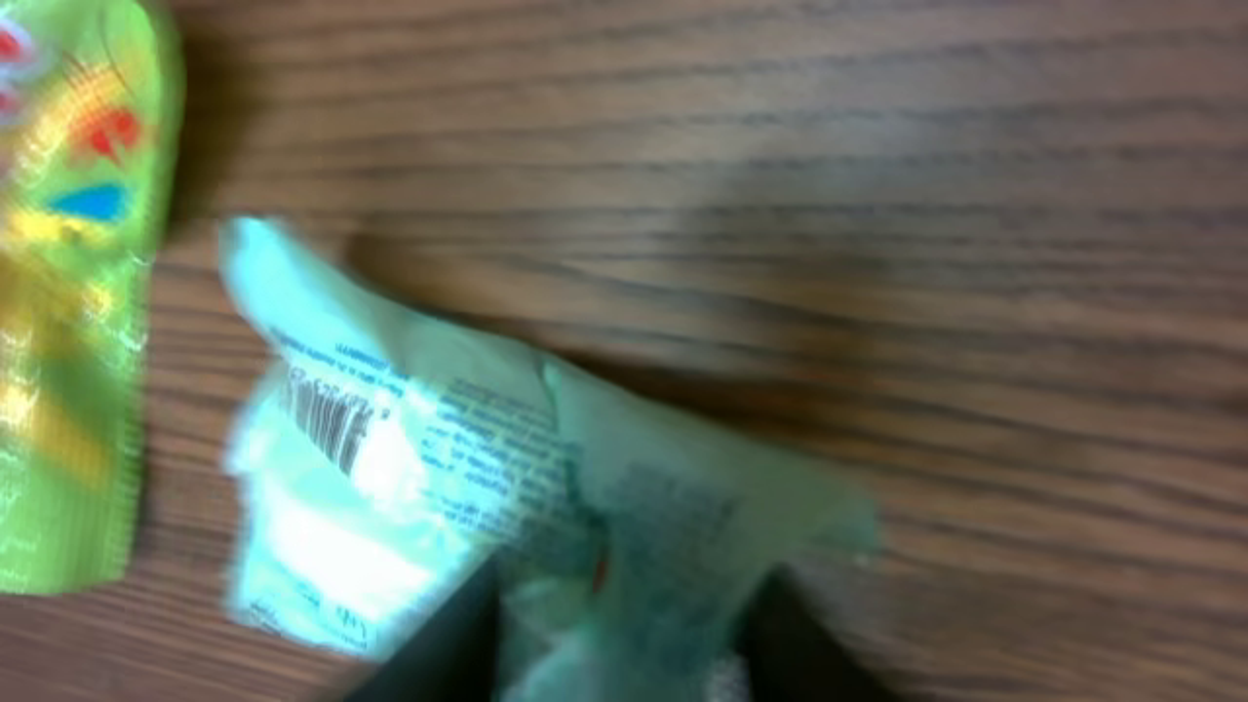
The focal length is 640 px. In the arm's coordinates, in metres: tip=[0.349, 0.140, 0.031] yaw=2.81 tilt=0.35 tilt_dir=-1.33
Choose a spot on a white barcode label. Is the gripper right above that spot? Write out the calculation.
White barcode label: at (332, 412)
Where the gripper would land: (617, 580)
Error right in the picture ≈ -0.047 m
Error up in the picture ≈ 0.023 m
Picture right, in the arm's axes = (cos(yaw), sin(yaw)) = (cos(2.81), sin(2.81)) = (-0.946, 0.326)
Picture up, in the arm's axes = (-sin(yaw), cos(yaw)) = (-0.326, -0.946)
Move = error right × picture right + error up × picture up = -0.047 × (-0.946, 0.326) + 0.023 × (-0.326, -0.946) = (0.037, -0.037) m
New position = tip + move = (0.349, 0.140) + (0.037, -0.037) = (0.386, 0.103) m
Length of the move = √(0.037² + (-0.037)²) = 0.052 m
Lined up (within 0.02 m)? 0.052 ≥ 0.02, so no
